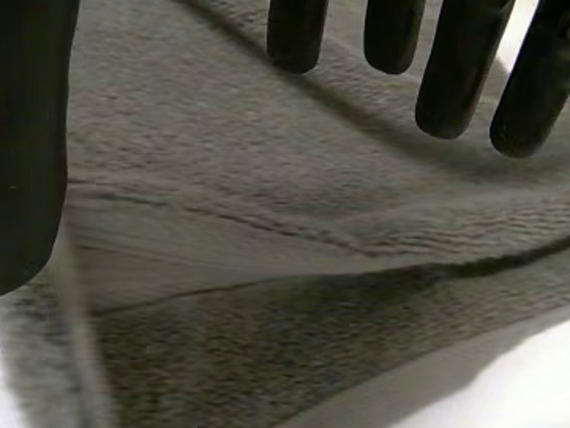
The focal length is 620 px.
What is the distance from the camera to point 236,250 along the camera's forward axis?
26.8 centimetres

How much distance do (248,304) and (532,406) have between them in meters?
0.147

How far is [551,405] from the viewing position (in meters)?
0.300

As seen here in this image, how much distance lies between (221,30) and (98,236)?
167 mm

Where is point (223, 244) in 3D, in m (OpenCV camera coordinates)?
(-0.026, 0.013, 0.265)

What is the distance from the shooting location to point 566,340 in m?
0.327

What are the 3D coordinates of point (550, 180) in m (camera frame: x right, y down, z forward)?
(0.172, -0.021, 0.402)

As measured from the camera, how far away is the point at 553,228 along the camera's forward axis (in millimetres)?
374

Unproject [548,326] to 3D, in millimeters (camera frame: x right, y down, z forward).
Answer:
(141, 60, 327)

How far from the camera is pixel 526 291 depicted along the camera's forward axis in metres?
0.337

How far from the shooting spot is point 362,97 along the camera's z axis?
38.0 centimetres

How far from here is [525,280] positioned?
342mm

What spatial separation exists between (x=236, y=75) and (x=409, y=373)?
19.3cm

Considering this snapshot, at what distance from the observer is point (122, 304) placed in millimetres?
260

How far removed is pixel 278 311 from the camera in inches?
11.15
